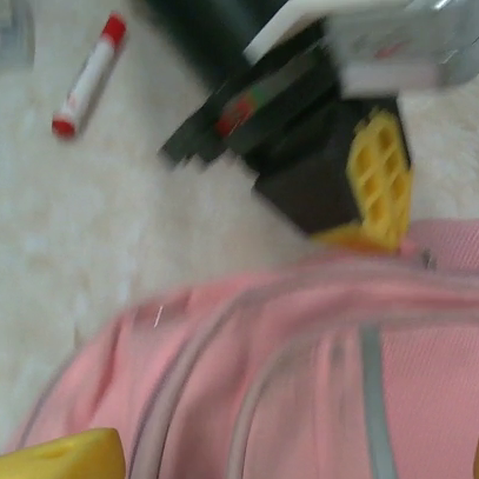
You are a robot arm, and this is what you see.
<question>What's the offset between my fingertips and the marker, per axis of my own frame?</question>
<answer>Estimate: 15.8 centimeters to the left, 5.7 centimeters up and 30.8 centimeters forward.</answer>
